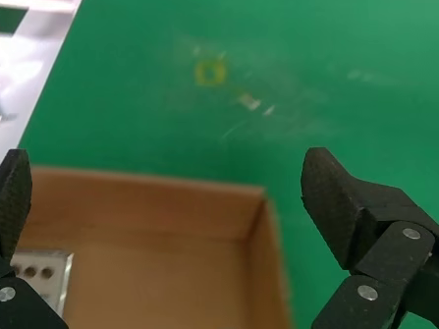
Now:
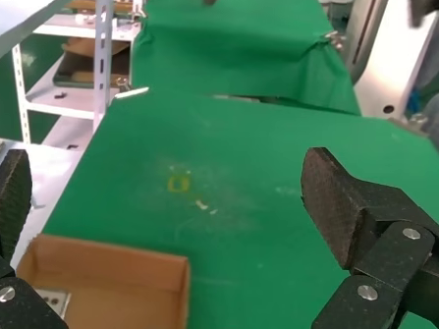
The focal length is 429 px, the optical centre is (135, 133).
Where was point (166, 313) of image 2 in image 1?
[227, 274]
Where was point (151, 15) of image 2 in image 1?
out of view
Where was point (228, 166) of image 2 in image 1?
[275, 46]
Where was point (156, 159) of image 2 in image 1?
[173, 41]
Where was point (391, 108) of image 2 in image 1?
out of view
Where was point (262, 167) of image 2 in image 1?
[322, 45]
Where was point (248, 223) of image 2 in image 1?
[322, 125]
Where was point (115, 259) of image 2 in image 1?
[142, 199]
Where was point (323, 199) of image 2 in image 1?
on the gripper
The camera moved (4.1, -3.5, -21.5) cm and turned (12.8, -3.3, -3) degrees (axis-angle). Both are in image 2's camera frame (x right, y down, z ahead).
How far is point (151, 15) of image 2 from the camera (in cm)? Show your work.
In image 1: out of view, so can't triangulate
Depth ~ 136.5 cm
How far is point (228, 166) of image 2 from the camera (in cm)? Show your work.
In image 1: (275, 46)
Lens distortion: small
With the camera's turn undone = (275, 46) rotated by (-12.8, 3.3, 3) degrees = (302, 150)
Disparity in x = 302 - 228 = 74 px
Pixels from centre = 302 - 135 = 167 px
Depth = (focal length * move right - pixels from centre * move ahead) / disparity = (429 * 4.1 - 167 * (-21.5)) / 74 = (1758.9 - (-3590.5)) / 74 = 5349.4 / 74 = 72.3 cm
